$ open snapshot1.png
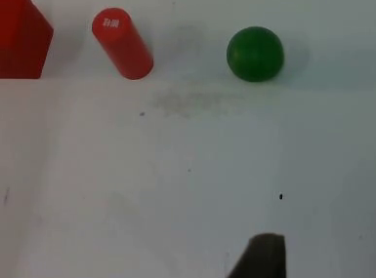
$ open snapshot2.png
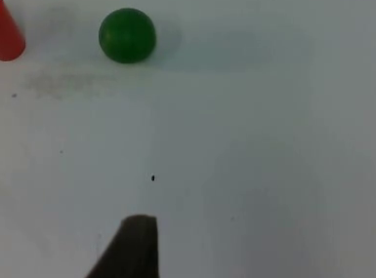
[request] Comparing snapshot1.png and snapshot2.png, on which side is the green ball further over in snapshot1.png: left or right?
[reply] Right.
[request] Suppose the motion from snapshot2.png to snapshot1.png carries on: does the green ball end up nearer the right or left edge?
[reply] Right.
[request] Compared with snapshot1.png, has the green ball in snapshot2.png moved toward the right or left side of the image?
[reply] Left.
